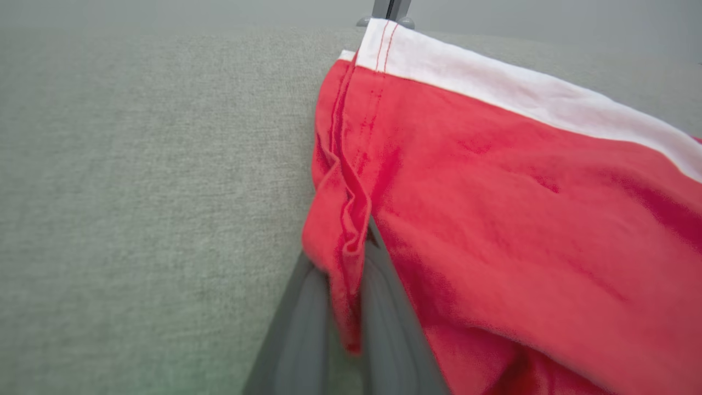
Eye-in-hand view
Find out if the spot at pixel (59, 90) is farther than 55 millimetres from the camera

Yes.

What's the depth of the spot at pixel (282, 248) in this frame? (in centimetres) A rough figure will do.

About 9 centimetres.

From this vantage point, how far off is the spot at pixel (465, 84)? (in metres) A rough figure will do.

About 0.18 metres.

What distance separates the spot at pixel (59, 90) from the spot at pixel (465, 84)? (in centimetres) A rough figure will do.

I get 23 centimetres.

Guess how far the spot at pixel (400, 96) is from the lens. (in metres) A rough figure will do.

Roughly 0.16 metres.

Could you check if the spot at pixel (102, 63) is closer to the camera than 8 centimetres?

No.

